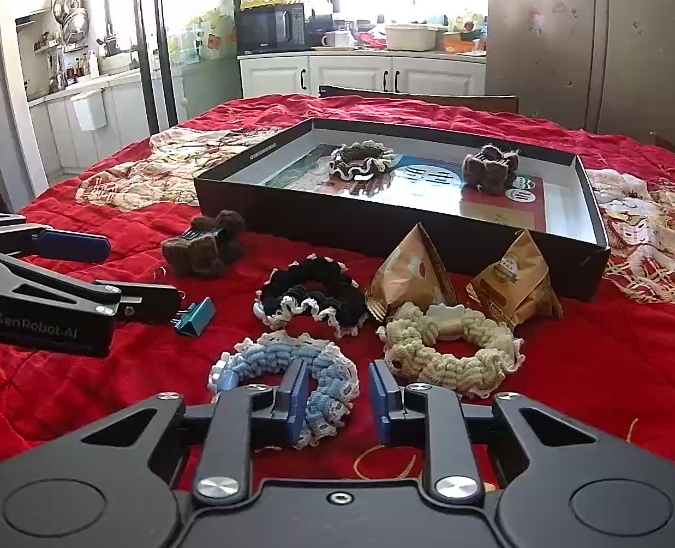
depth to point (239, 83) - 2.25 metres.
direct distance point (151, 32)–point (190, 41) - 0.35 metres.
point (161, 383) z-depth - 0.19 metres.
